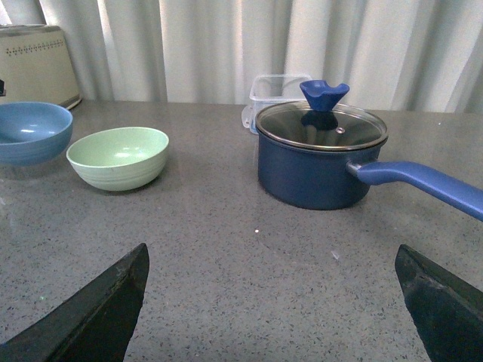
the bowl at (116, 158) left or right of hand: Left
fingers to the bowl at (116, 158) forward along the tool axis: 34.2 centimetres
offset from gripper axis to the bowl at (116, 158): Left: 20.1 centimetres; down: 12.6 centimetres
